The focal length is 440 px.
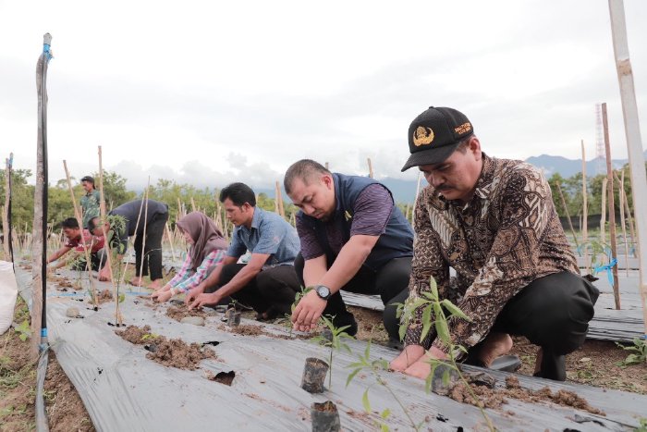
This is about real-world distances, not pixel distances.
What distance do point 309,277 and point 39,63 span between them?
73.9 inches

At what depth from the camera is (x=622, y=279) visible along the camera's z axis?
456 cm

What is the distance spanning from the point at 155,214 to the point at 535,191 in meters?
5.02

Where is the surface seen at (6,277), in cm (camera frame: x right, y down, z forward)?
(-225, 43, 315)

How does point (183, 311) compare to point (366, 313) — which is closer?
point (183, 311)

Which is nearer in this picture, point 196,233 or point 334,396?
point 334,396

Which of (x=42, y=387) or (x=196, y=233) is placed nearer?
(x=42, y=387)

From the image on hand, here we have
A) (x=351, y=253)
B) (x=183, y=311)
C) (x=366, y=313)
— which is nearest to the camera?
(x=351, y=253)

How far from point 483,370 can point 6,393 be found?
2.25 meters

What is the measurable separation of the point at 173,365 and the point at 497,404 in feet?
4.00

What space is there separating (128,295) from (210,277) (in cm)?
100

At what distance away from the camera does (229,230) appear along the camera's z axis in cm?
1320

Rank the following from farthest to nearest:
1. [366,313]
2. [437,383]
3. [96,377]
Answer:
1. [366,313]
2. [96,377]
3. [437,383]

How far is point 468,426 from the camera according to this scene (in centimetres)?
117

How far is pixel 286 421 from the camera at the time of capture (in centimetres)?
126

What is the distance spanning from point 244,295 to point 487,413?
2.71 meters

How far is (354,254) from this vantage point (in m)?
2.18

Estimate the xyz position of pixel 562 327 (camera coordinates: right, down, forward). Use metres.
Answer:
(0.89, 0.42, 1.66)

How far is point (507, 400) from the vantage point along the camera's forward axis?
1.32 metres

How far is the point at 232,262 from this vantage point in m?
3.72

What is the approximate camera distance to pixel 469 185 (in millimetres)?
1614

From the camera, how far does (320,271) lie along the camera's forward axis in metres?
2.53

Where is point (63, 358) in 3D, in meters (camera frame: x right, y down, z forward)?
(-1.29, 0.71, 2.20)
